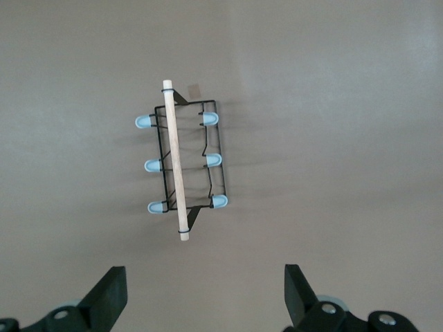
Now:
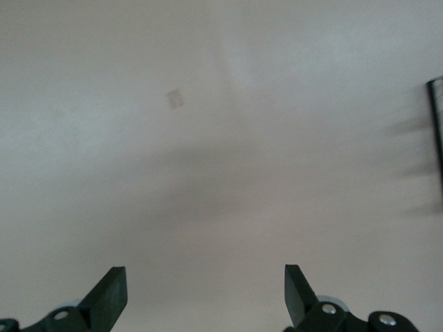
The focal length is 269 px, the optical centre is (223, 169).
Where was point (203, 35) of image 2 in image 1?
[223, 45]
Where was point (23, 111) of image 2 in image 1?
[58, 87]
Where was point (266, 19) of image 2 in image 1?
[272, 40]
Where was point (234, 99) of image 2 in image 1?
[241, 97]
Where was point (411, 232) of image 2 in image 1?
[371, 217]
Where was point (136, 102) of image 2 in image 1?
[160, 90]
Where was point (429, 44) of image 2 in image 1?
[385, 74]
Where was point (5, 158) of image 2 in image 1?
[31, 127]
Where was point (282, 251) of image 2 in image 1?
[269, 228]
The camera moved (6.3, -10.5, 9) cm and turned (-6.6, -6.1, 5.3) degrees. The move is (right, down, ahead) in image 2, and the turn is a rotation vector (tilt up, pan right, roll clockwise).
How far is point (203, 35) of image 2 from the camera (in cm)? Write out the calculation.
Match in image 1: (223, 45)
Lens distortion: small
Without the rotation = (223, 45) rotated by (6.6, 6.1, -5.3) degrees = (239, 4)
Parallax in x = 239 - 203 = 36 px
Pixels from centre = 239 - 223 = 16 px
Depth = (focal length × move right - pixels from centre × move ahead) / parallax = (269 × 6.3 - 16 × 9) / 36 = (1694.7 - 144) / 36 = 1550.7 / 36 = 43.1 cm
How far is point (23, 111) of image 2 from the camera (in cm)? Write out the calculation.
Match in image 1: (58, 87)
Lens distortion: small
Without the rotation = (58, 87) rotated by (6.6, 6.1, -5.3) degrees = (82, 72)
Parallax in x = 82 - 23 = 59 px
Pixels from centre = 82 - 223 = -141 px
Depth = (focal length × move right - pixels from centre × move ahead) / parallax = (269 × 6.3 - (-141) × 9) / 59 = (1694.7 - (-1269)) / 59 = 2963.7 / 59 = 50.2 cm
